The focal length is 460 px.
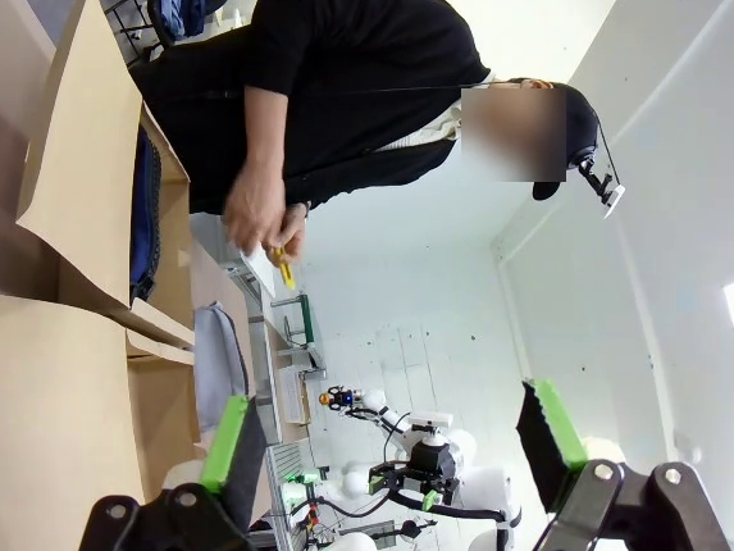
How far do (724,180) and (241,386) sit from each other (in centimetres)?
223.8

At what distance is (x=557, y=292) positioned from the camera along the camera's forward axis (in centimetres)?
333.8

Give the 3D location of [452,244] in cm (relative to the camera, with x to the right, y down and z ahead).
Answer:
(78.7, -28.9, 421.0)

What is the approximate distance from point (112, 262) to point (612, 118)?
2.953 meters

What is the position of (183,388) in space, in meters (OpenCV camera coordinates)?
(-0.222, 0.137, 0.521)

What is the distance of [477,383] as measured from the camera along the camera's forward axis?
380.4 cm

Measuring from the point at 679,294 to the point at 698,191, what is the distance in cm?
55.7

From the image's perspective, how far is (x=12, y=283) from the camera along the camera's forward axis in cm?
31.1

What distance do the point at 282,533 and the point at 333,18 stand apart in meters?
1.973

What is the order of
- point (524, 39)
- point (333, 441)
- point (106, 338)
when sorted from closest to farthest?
point (106, 338)
point (524, 39)
point (333, 441)

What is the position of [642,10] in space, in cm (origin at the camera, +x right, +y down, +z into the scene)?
(159.1, -153.5, 204.2)

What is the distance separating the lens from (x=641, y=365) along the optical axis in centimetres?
239.4

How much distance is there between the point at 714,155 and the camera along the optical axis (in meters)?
1.766

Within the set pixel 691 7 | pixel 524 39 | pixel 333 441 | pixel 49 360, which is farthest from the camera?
pixel 333 441

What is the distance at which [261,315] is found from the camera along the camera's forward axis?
2.272m

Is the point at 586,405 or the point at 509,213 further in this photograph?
the point at 509,213

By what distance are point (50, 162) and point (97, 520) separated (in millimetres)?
245

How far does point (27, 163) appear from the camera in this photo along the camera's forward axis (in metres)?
0.227

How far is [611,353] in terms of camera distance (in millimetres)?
2693

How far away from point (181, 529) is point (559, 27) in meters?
3.190

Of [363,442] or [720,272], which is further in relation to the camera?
[363,442]

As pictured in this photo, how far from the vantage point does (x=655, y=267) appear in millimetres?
2280

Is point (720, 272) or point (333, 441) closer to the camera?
point (720, 272)
